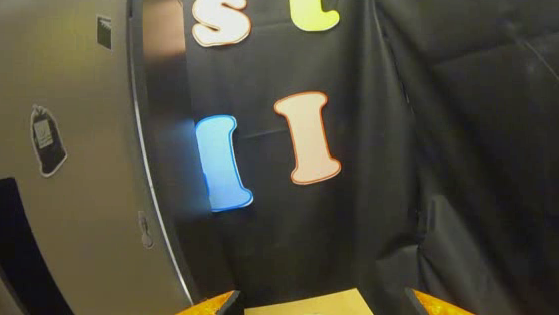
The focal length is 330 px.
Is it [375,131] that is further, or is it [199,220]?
[375,131]

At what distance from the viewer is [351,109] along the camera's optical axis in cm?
105.5

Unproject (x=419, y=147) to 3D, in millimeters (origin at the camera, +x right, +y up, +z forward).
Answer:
(467, 38, 999)

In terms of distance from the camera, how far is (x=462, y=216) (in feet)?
2.830

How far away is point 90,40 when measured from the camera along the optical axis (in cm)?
25.6

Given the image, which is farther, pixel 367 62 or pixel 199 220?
pixel 367 62

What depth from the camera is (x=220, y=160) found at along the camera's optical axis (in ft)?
3.039

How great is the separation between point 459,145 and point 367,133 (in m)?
0.348

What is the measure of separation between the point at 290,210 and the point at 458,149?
55.9 centimetres

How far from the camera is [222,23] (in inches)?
36.81

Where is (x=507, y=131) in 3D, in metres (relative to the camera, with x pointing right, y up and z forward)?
(0.476, 0.064, 0.548)

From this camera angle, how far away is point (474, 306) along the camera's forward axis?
0.764 m

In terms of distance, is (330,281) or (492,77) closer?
(492,77)

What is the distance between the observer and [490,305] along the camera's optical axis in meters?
0.714

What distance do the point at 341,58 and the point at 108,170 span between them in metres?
0.929

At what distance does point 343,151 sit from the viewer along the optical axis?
105.4 centimetres

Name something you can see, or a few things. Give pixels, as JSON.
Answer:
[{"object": "handle", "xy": [14, 265]}]

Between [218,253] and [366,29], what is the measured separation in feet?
3.120
